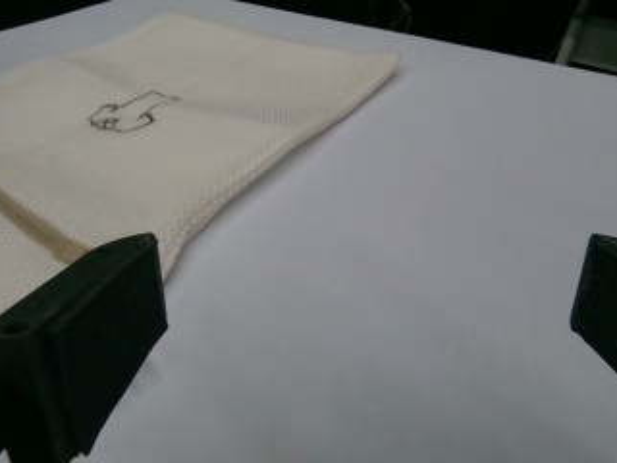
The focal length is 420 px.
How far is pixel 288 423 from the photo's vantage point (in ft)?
0.524

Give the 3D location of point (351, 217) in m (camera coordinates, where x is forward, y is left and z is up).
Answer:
(0.239, -0.025, 0.008)

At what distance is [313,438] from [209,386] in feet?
0.155

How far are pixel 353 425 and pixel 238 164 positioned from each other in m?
0.174

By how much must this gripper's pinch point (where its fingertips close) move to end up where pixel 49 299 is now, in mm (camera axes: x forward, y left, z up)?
(-45, 55, -4)

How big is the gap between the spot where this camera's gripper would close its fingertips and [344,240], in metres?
0.115

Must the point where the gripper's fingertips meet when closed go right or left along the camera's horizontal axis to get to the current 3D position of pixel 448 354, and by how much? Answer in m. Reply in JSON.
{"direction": "right", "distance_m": 0.046}

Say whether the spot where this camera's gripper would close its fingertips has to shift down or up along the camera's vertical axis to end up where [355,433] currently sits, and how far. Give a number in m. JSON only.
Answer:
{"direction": "down", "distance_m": 0.069}

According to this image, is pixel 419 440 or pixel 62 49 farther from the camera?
pixel 62 49

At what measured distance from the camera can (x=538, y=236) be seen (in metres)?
0.223

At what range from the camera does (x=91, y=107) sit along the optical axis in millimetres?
338

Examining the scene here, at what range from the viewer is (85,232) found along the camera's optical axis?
23.4cm

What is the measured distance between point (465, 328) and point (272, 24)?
0.404m

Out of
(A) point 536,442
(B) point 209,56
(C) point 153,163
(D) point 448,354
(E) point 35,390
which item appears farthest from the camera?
(B) point 209,56

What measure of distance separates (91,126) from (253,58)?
157 millimetres

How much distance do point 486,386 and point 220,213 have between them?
0.536 ft

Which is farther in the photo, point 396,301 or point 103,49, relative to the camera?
point 103,49

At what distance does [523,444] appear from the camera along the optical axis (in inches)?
5.88

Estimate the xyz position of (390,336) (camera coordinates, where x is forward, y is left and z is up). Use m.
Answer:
(0.184, -0.036, -0.047)

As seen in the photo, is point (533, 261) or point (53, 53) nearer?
point (533, 261)

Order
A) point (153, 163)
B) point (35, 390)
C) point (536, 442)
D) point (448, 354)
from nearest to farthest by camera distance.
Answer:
point (35, 390)
point (536, 442)
point (448, 354)
point (153, 163)

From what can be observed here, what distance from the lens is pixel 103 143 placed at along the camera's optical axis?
298 mm

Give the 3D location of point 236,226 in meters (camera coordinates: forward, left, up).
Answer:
(0.236, 0.040, 0.003)

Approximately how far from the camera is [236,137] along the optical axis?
0.972 feet

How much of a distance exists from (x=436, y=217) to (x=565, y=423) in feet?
0.390

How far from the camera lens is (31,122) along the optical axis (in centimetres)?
32.4

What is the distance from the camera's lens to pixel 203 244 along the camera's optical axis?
0.749ft
